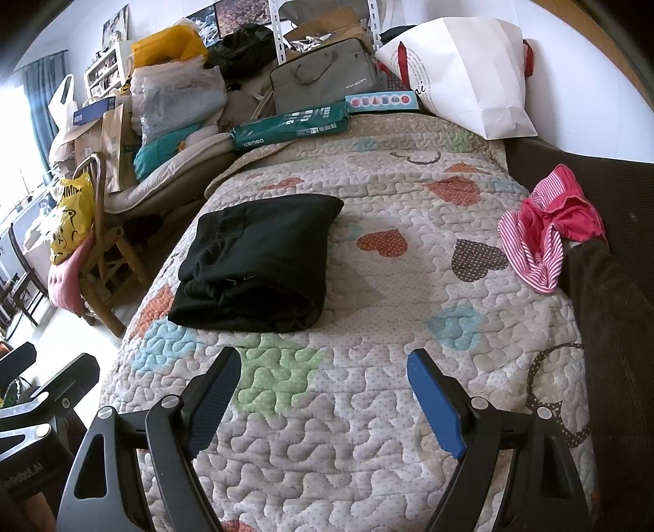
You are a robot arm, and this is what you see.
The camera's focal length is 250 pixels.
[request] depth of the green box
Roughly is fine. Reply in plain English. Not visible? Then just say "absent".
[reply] It's 55 centimeters away.
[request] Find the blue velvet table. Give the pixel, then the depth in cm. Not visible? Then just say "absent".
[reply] absent
